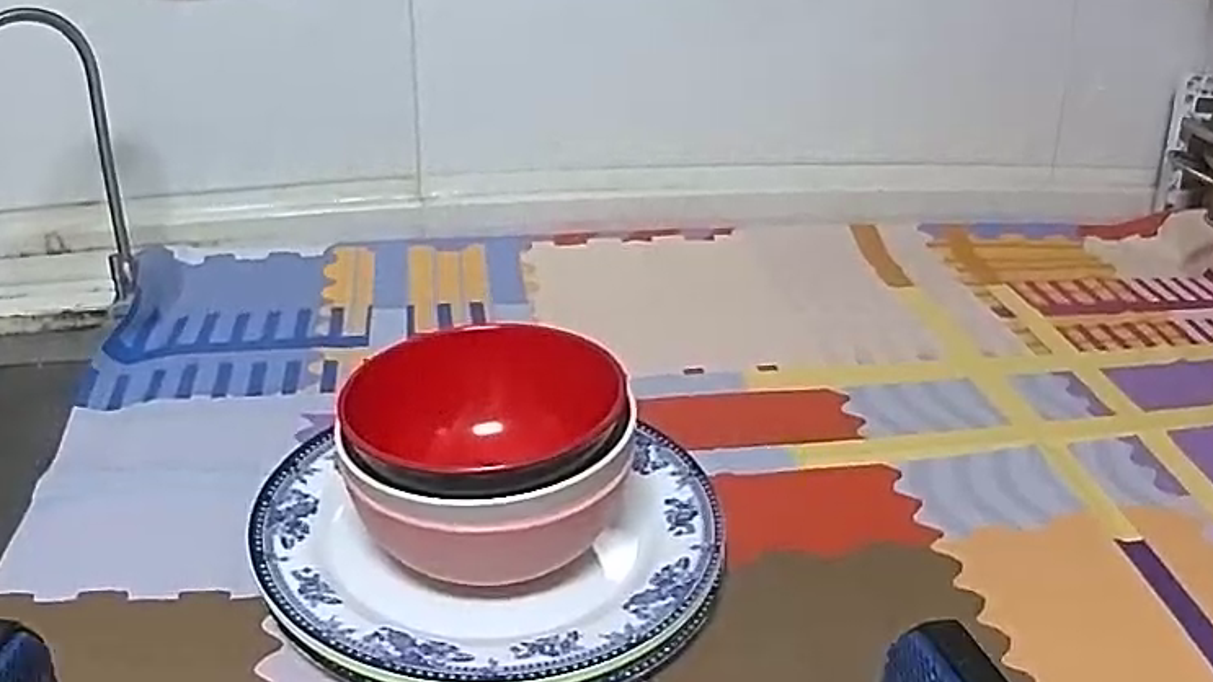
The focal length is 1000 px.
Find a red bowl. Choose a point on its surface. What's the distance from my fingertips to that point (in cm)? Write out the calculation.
Where the fingertips would meet: pixel (466, 603), depth ≈ 13.1 cm
Red bowl: pixel (480, 398), depth ≈ 45.8 cm
Ahead = object depth − fingertip depth = 45.8 − 13.1 = 32.7 cm
Right of the fingertips ≈ 0.6 cm
Down from the fingertips ≈ -0.9 cm
Distance = √(ahead² + right² + down²) = √(32.7² + 0.6² + (-0.9)²) = 32.7 cm
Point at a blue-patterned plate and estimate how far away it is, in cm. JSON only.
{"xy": [648, 557], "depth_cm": 43.1}
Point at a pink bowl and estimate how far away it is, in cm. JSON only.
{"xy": [485, 539], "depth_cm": 38.1}
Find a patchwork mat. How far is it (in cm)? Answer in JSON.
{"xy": [1048, 521], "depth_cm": 46.1}
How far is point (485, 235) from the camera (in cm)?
79.1
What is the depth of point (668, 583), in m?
0.411
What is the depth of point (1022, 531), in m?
0.457
